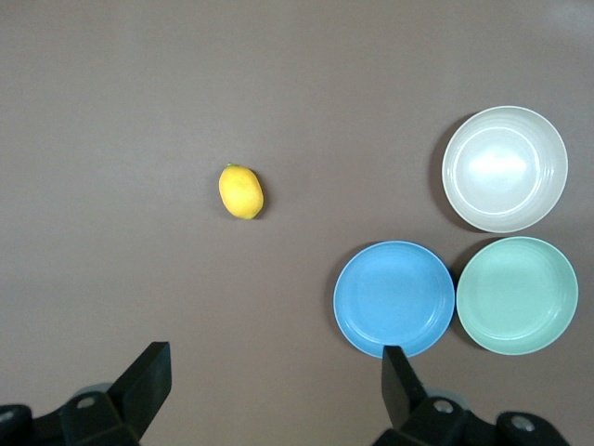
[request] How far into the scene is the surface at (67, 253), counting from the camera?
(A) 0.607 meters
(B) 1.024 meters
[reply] (A)
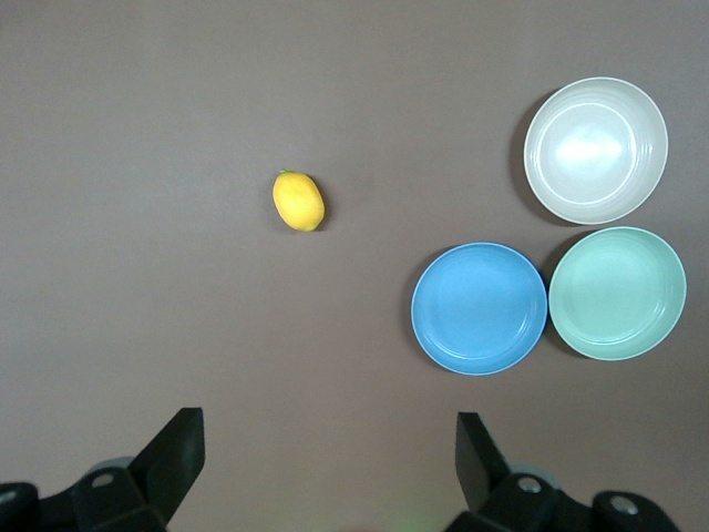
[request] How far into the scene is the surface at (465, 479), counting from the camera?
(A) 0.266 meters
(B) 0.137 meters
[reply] (B)
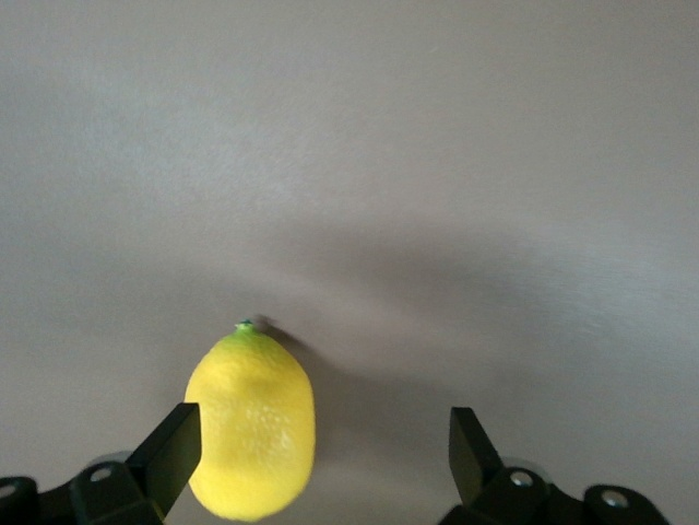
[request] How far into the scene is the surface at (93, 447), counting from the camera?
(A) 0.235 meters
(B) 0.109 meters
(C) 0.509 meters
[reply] (A)
